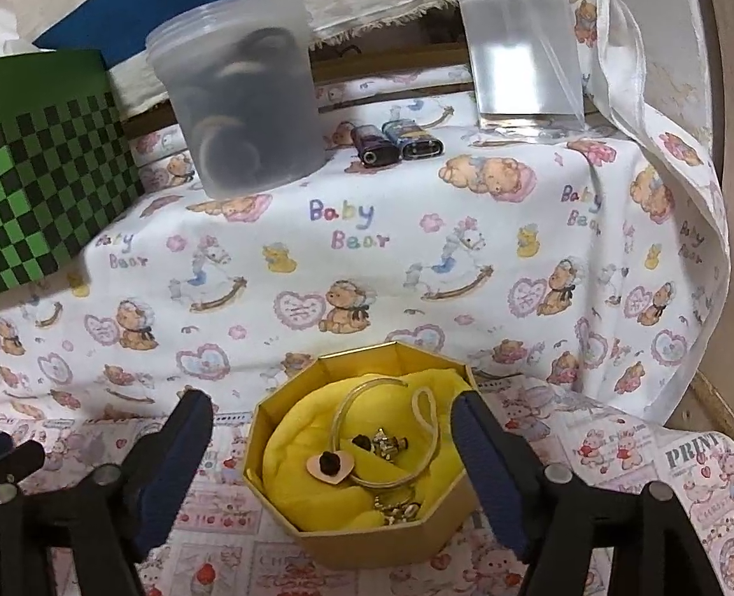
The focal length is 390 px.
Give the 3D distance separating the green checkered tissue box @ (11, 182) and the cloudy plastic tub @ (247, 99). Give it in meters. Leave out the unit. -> 0.134
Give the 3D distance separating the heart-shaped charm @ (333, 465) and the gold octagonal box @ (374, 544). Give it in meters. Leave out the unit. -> 0.055
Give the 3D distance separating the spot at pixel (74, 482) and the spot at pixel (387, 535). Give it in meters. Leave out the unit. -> 0.229
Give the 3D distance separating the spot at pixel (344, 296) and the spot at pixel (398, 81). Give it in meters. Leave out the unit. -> 0.162
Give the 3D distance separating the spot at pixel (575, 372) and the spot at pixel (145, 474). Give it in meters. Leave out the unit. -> 0.259
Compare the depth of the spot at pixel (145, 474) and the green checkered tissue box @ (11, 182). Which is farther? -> green checkered tissue box @ (11, 182)
